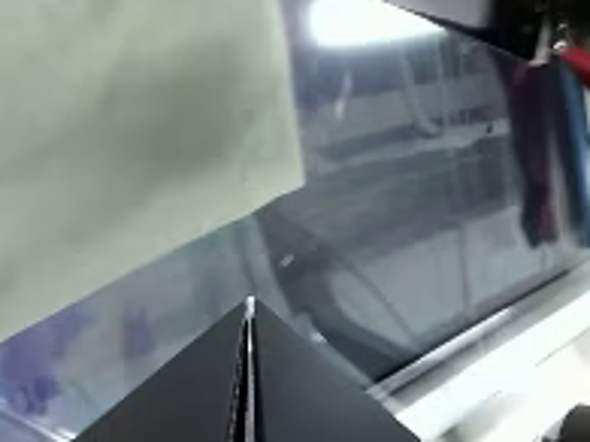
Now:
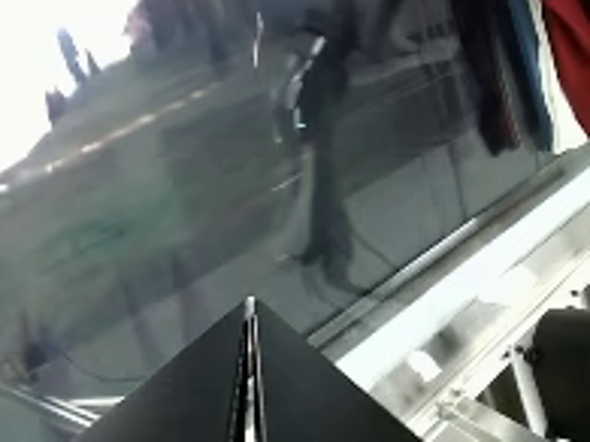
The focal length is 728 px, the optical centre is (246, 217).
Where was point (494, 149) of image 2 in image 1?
[533, 240]
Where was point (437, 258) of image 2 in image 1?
[474, 339]
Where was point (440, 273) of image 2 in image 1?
[476, 355]
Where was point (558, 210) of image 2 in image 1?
out of view
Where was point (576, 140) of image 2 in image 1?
out of view
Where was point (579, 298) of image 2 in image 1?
out of view
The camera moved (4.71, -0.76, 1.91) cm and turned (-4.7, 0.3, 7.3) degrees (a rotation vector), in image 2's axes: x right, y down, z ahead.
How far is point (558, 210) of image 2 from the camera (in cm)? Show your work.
Same point in image 1: out of view, so can't triangulate
Depth by eye: about 83.1 cm
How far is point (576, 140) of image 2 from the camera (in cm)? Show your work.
Same point in image 1: out of view, so can't triangulate
Depth by eye: about 80.5 cm
